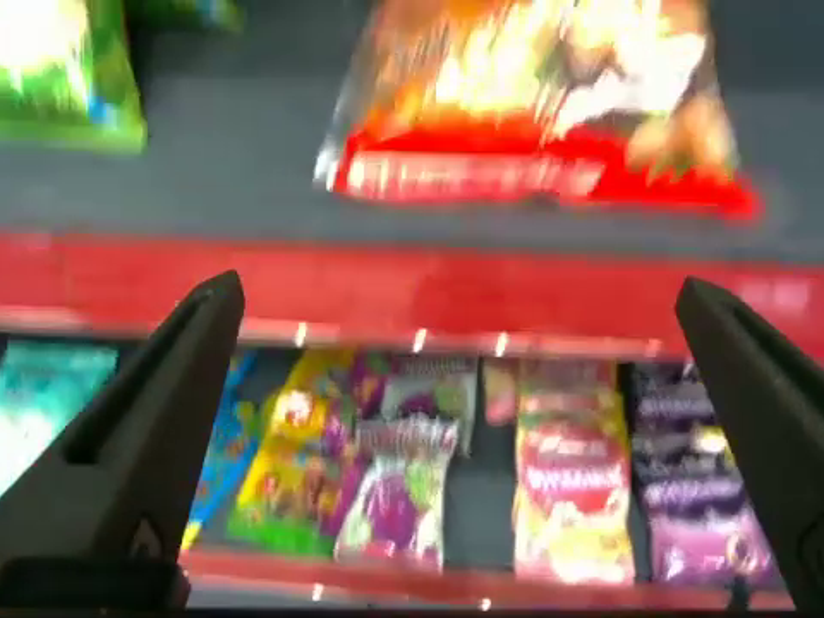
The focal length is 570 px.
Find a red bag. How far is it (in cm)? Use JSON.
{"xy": [534, 103], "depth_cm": 21.5}
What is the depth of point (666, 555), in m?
0.537
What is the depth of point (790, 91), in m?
0.304
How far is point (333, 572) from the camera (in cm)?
54.6
